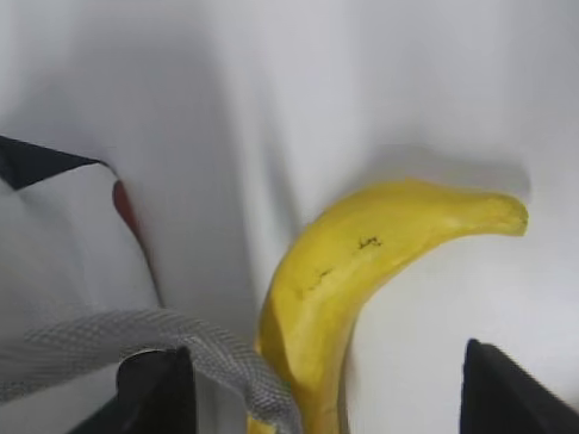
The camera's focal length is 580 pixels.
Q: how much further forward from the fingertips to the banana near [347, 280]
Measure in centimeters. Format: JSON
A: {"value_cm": 9.1}
